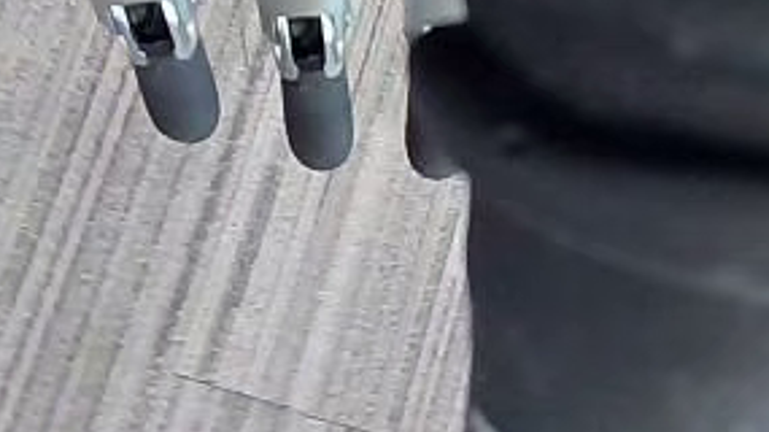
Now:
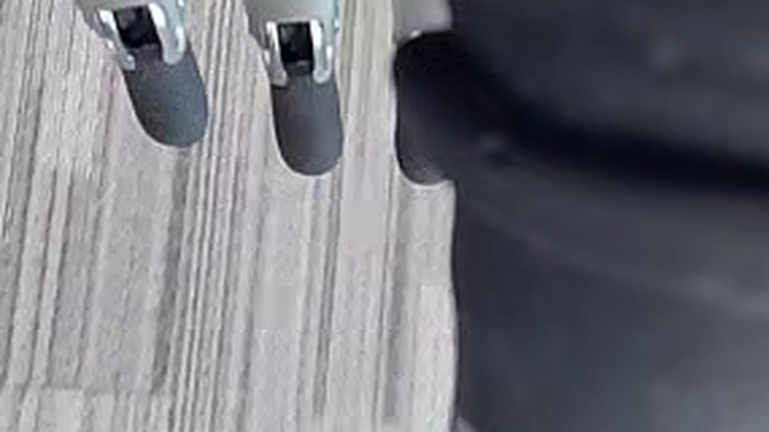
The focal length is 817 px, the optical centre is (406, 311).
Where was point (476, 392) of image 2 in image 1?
on the gripper
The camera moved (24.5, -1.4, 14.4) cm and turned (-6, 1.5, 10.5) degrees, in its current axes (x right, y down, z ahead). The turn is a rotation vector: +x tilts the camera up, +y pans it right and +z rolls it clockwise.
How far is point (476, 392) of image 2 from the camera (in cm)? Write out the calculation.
In image 1: it moves with the camera, so can't triangulate
Depth by eye ≈ 6.5 cm
